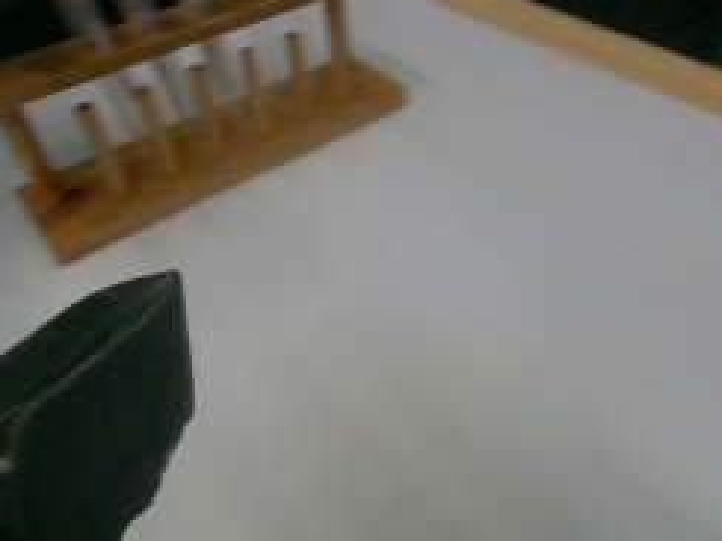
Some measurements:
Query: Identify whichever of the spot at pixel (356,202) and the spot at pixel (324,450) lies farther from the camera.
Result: the spot at pixel (356,202)
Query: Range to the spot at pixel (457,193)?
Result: 14.7 inches
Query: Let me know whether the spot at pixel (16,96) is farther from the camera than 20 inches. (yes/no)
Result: no
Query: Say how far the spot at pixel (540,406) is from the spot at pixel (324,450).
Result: 3.6 inches
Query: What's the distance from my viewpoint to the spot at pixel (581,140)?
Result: 15.7 inches
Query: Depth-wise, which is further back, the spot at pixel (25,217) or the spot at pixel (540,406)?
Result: the spot at pixel (25,217)
